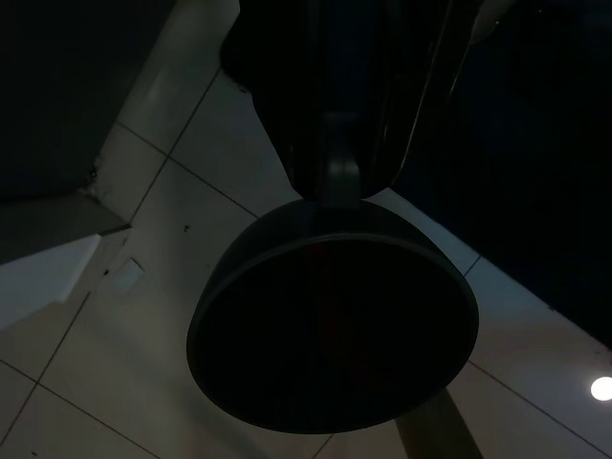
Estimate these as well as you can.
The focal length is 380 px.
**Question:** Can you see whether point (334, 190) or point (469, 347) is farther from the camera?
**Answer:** point (469, 347)

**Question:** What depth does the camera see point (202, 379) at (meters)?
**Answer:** 0.107

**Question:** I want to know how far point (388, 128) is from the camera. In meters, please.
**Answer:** 0.071

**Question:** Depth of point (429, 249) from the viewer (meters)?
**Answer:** 0.081

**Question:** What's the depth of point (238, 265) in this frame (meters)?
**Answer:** 0.083

